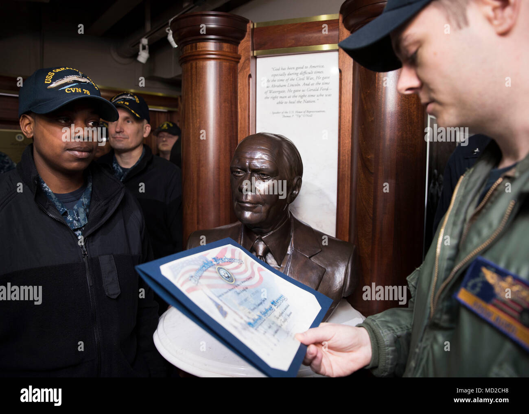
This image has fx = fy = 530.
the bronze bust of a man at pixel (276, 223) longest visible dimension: 52.9 cm
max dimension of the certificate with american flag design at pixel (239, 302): 31.7 cm
